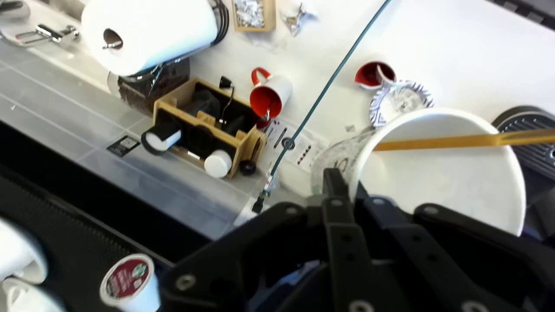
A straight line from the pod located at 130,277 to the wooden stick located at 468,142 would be 30.8 cm long.
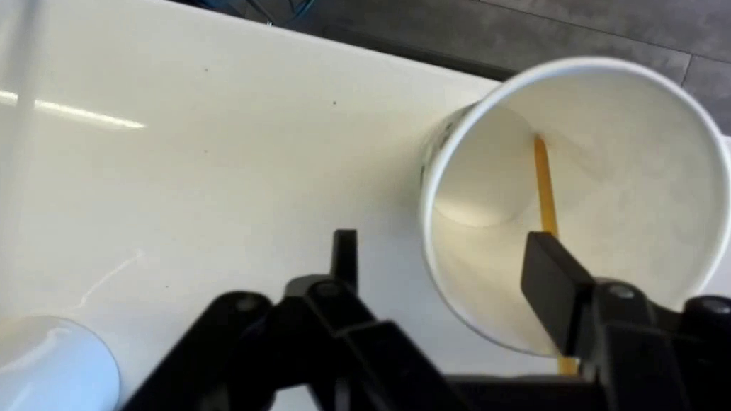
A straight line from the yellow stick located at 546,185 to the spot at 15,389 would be 25.1 cm long.
